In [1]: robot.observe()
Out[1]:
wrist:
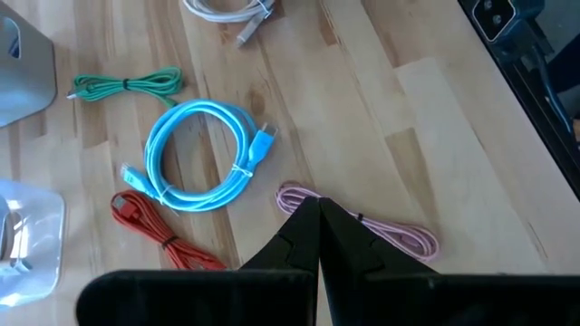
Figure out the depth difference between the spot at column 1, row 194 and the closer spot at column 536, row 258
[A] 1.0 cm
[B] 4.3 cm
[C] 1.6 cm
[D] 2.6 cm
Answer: B
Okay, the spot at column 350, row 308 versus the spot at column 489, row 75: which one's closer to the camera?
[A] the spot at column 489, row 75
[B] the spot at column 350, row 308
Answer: B
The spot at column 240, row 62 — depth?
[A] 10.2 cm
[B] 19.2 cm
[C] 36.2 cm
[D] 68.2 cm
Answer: C
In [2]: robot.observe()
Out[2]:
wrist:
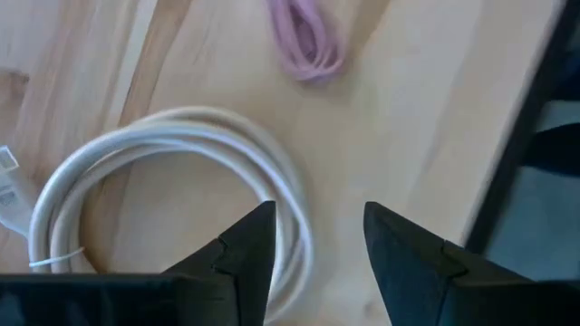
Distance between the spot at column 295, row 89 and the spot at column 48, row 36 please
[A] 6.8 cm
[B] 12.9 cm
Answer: B
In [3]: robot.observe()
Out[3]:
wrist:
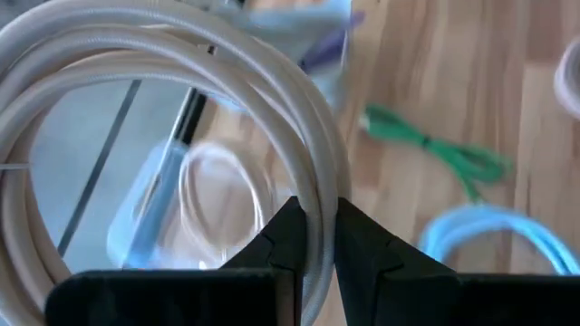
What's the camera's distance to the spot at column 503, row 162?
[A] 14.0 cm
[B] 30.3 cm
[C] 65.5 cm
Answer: B
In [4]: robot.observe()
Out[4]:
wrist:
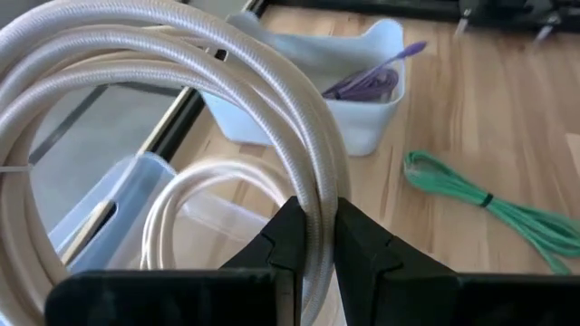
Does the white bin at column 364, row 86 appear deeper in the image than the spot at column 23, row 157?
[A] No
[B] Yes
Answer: B
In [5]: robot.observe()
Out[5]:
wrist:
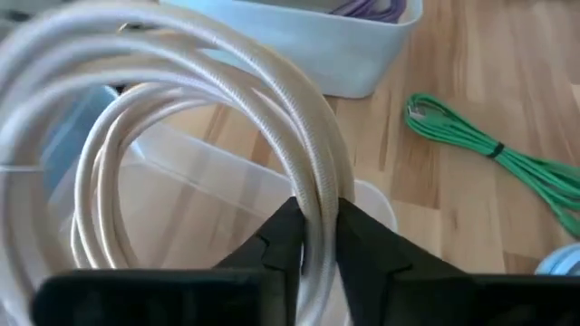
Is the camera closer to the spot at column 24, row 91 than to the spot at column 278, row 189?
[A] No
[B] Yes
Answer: B
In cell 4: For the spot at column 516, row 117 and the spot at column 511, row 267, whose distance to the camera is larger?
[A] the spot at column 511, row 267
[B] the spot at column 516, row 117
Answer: B
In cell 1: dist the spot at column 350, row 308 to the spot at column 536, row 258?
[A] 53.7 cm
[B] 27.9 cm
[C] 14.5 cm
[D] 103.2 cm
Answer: B
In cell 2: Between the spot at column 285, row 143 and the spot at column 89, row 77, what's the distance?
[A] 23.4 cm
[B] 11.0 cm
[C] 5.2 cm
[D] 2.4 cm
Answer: B
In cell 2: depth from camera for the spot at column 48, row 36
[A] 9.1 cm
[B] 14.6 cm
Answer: B
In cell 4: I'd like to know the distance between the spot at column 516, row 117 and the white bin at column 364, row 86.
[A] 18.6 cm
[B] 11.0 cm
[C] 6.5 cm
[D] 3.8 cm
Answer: A
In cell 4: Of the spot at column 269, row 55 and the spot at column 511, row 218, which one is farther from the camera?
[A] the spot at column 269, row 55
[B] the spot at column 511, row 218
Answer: B
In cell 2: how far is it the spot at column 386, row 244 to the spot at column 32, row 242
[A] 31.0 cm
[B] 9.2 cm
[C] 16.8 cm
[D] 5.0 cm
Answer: C
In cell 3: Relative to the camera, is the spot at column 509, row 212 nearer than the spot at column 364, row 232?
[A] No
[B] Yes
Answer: A
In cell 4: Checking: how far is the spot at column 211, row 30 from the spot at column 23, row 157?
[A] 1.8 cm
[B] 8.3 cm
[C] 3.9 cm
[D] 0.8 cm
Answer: B
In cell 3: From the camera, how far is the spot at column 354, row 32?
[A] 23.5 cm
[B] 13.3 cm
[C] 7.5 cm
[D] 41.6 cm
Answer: D
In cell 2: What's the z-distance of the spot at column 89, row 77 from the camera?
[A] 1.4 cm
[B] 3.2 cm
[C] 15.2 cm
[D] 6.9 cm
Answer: C
